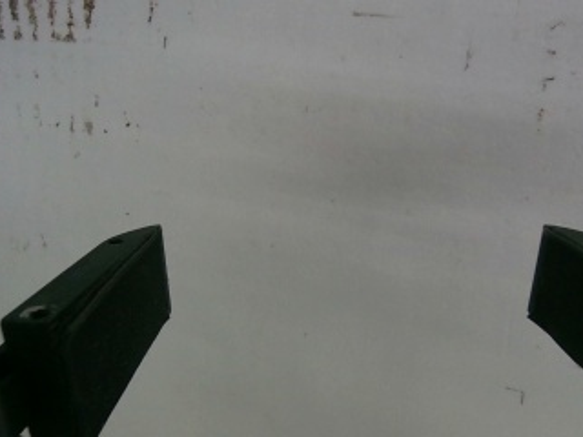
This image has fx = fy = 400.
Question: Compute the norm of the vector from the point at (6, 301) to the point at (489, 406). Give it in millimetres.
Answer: 253

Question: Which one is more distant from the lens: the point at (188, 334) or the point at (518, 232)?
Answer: point at (188, 334)

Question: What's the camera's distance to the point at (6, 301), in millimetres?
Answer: 230

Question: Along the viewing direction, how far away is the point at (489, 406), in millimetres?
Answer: 153

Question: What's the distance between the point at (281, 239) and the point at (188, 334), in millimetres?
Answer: 69

